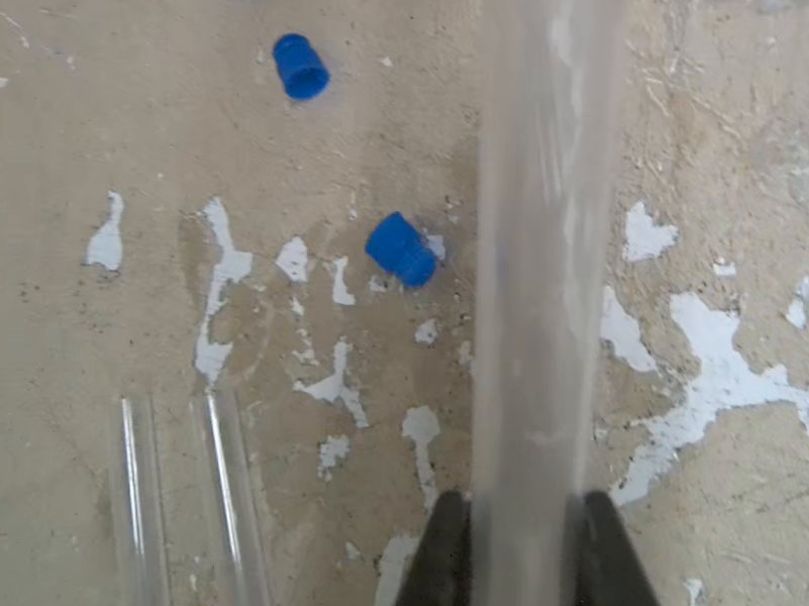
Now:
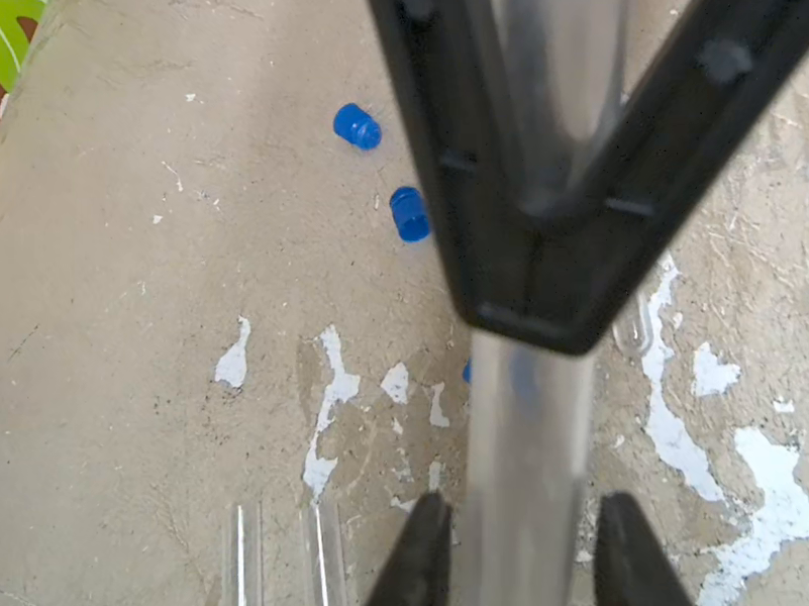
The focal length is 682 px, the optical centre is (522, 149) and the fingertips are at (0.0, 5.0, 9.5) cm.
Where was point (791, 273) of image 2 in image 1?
[737, 121]
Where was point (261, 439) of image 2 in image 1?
[145, 326]
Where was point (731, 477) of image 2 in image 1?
[665, 346]
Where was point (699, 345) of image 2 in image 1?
[632, 206]
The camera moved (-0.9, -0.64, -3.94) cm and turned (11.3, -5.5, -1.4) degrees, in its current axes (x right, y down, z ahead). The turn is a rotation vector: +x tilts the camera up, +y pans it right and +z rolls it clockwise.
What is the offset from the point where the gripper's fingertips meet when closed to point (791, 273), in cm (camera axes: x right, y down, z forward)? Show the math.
Match in image 1: (737, 121)
Lens distortion: small
Corrected for the turn = (737, 121) rotated by (-11.3, 5.5, 1.4) degrees = (814, 264)
Parallax in x = 814 - 791 = 23 px
Pixels from centre = 814 - 522 = 292 px
Depth = (focal length × move right - pixels from centre × move ahead) / parallax = (682 × (-0.9) - 292 × (-3.94)) / 23 = (-613.8 - (-1150.48)) / 23 = 536.68 / 23 = 23.3 cm
Right of the camera ≈ 9.2 cm
Down from the camera ≈ 4.0 cm
From the fingertips = (right, down, depth) - fingertips = (9.2, 4.0, 23.3) - (0.0, 5.0, 9.5) = (9.2, -1.0, 13.8) cm
Between the fingers? no
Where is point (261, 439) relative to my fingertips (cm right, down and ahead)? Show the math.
Match in image 1: (145, 326)
Lens distortion: small
Corrected for the turn = (145, 326) rotated by (-11.3, 5.5, 1.4) degrees = (198, 457)
Parallax in x = 198 - 261 = -63 px
Pixels from centre = 198 - 522 = -324 px
Depth = (focal length × move right - pixels from centre × move ahead) / parallax = (682 × (-0.9) - (-324) × (-3.94)) / (-63) = (-613.8 - 1276.56) / (-63) = -1890.36 / (-63) = 30.0 cm
Right of the camera ≈ -11.5 cm
Down from the camera ≈ 12.0 cm
From the fingertips = (right, down, depth) - fingertips = (-11.5, 12.0, 30.0) - (0.0, 5.0, 9.5) = (-11.5, 7.0, 20.5) cm
Between the fingers? no
